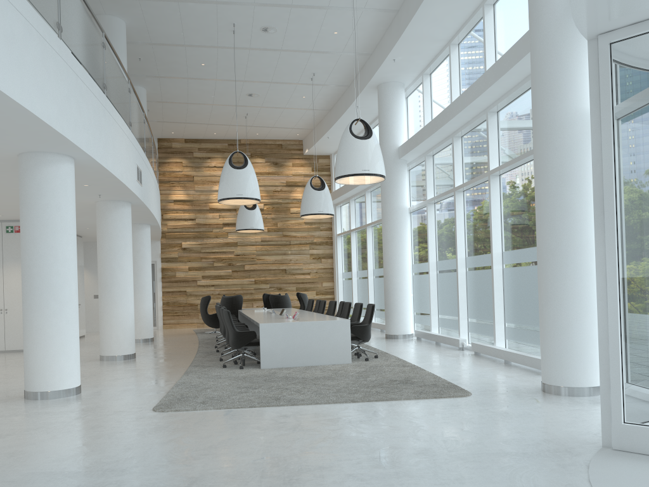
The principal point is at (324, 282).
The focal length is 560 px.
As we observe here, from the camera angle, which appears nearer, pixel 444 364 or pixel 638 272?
pixel 638 272

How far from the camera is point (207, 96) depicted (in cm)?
1568

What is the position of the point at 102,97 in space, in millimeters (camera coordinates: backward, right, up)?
(-8006, -3164, 2626)

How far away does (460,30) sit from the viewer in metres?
10.7

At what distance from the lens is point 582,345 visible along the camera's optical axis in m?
6.17

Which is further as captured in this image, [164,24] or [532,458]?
[164,24]

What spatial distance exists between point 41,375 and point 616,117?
6.80 metres

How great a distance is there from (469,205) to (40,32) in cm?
783

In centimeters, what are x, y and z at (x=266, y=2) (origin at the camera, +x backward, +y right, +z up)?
(-1064, -110, 529)

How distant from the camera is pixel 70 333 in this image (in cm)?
720

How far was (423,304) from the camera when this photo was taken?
13695 millimetres

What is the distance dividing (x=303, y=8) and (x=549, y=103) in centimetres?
638

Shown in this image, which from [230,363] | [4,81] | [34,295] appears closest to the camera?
[4,81]

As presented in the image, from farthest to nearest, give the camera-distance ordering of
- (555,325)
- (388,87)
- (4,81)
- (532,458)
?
1. (388,87)
2. (555,325)
3. (4,81)
4. (532,458)

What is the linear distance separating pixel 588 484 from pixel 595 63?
307 centimetres

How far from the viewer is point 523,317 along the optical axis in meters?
8.98

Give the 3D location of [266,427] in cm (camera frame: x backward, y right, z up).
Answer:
(-526, -54, -135)

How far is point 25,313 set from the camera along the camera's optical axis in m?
7.08

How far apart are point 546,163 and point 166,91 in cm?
1175

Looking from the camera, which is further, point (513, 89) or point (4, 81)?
point (513, 89)

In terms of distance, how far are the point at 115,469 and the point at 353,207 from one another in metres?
15.6

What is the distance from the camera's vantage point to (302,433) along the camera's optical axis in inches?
197

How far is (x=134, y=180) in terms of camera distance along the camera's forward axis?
33.4ft
